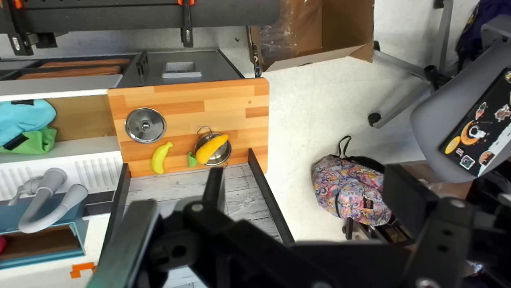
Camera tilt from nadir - 31 degrees
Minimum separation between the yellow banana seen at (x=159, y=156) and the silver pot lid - 2.0 cm
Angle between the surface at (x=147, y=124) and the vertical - 88 degrees
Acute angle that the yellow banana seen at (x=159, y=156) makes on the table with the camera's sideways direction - 67 degrees
